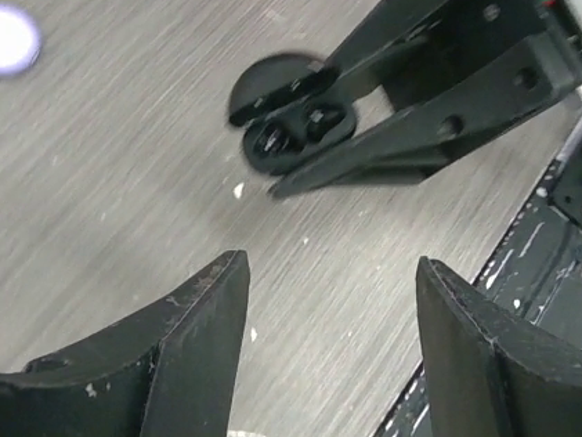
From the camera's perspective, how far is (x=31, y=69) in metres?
0.406

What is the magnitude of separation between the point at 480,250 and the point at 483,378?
38.2 cm

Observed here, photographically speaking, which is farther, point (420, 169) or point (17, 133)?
point (17, 133)

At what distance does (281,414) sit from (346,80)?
10.22 inches

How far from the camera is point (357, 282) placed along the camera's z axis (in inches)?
16.32

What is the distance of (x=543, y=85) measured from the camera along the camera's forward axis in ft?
0.570

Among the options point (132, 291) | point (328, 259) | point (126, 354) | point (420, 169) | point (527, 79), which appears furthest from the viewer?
point (328, 259)

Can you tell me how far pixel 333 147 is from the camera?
0.216m

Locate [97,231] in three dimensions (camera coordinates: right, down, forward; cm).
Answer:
(-13.5, 0.9, 39.2)

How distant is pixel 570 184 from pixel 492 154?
0.244 ft

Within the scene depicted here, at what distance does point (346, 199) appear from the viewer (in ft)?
1.399

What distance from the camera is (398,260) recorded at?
0.424 metres

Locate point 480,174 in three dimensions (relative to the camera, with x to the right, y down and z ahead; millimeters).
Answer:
(162, -37, 451)

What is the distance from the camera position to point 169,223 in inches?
15.77

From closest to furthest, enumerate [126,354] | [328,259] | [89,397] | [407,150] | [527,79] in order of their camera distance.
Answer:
[89,397], [126,354], [527,79], [407,150], [328,259]

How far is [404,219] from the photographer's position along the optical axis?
431 mm

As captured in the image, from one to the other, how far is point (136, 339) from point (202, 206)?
1.057ft

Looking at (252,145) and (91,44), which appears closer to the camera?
(252,145)

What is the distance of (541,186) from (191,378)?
0.439 m

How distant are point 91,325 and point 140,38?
217 mm

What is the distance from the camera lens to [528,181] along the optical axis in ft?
1.501

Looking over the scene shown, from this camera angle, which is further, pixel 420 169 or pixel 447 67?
pixel 420 169

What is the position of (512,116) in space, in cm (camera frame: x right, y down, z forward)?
(7.8, -3.6, 18.5)
